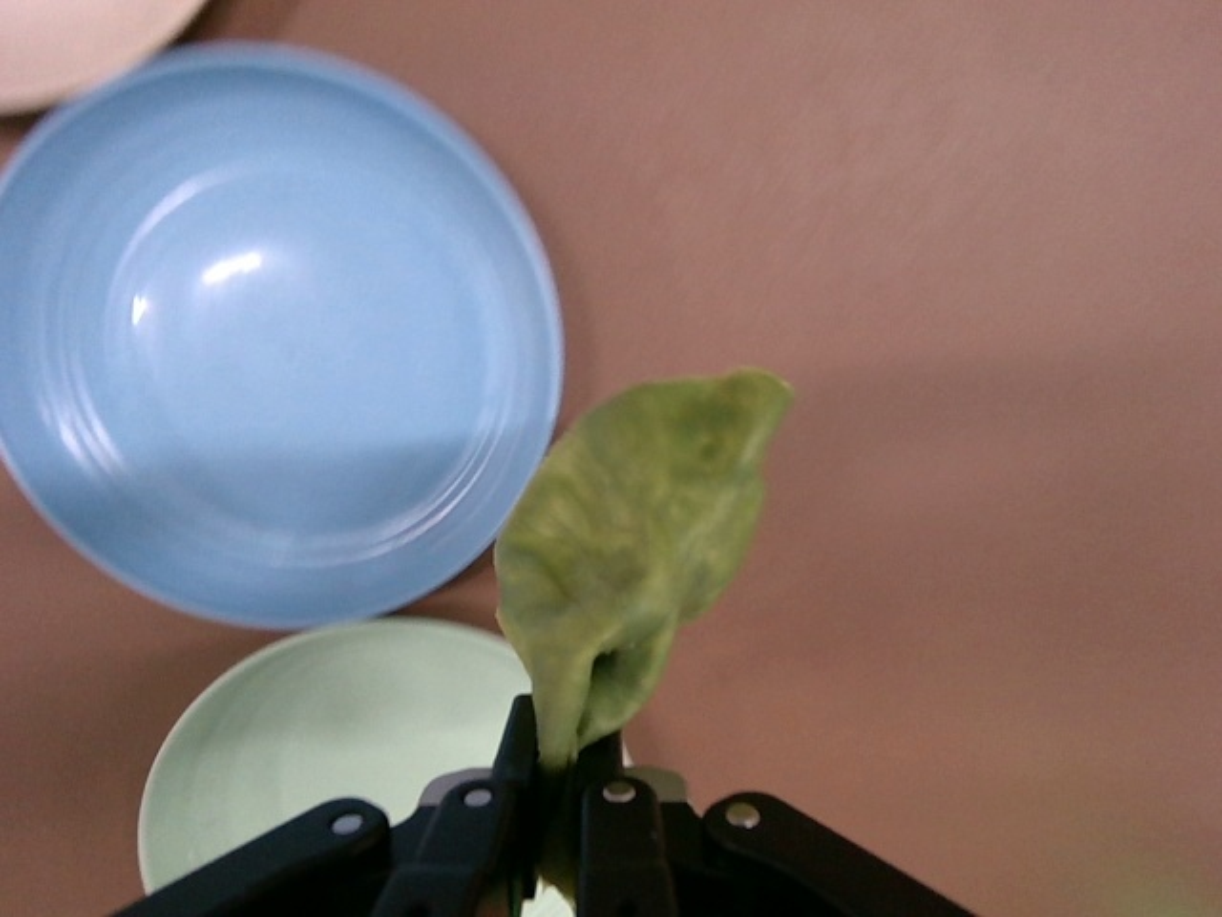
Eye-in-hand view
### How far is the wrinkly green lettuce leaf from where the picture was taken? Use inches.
5.5 in.

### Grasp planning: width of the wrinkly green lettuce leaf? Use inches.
1.7 in.

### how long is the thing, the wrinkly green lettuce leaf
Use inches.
2.7 in.

